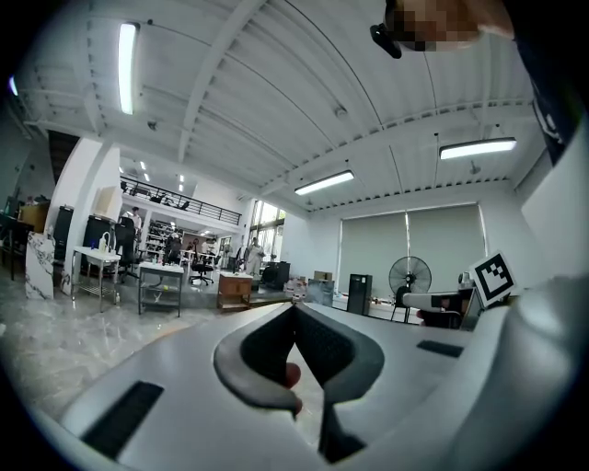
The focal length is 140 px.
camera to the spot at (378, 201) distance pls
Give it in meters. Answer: around 3.101 m
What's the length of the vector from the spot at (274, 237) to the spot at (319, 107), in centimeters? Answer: around 517.5 cm
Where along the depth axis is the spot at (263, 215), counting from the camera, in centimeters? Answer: around 673.2 cm
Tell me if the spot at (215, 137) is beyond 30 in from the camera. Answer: yep
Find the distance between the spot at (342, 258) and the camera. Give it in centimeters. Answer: around 372.5 cm
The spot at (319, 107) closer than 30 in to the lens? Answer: nope
